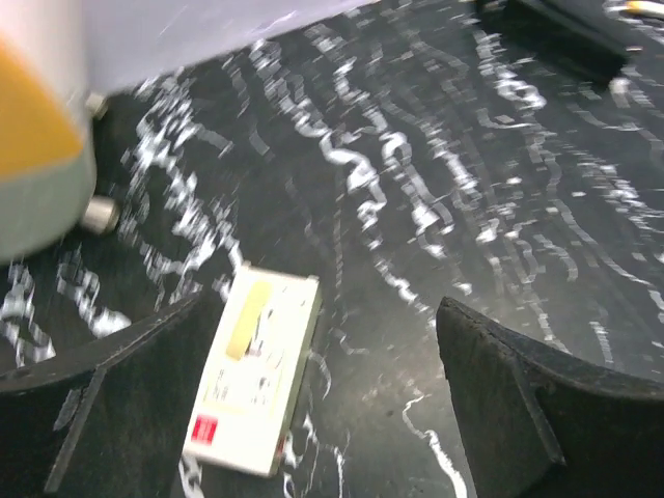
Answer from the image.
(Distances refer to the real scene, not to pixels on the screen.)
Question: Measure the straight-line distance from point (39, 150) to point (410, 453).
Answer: ~28.0 centimetres

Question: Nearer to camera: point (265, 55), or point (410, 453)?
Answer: Point (410, 453)

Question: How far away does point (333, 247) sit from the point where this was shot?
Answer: ~30.6 centimetres

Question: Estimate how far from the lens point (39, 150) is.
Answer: ~23.0 centimetres

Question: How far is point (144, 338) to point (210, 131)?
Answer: ~30.1 centimetres

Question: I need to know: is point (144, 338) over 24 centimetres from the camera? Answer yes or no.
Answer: No

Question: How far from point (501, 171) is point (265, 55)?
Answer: ~25.2 centimetres

